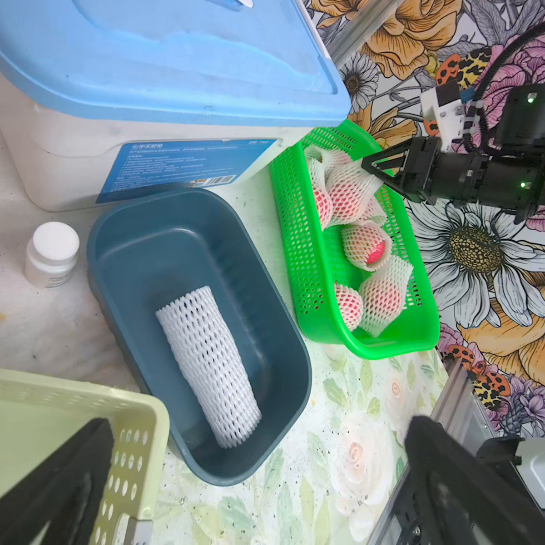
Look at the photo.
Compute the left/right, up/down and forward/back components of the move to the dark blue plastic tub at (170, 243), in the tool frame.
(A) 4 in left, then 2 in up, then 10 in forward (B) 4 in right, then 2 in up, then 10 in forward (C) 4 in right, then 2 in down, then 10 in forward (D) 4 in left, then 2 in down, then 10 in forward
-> D
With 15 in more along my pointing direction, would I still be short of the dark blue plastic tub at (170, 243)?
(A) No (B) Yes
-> A
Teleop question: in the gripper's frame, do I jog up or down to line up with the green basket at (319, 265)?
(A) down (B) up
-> A
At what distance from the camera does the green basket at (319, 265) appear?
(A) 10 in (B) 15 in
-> B
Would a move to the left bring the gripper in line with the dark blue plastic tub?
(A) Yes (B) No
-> A
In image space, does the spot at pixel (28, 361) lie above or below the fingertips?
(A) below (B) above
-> B
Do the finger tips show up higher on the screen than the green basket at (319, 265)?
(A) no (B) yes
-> A
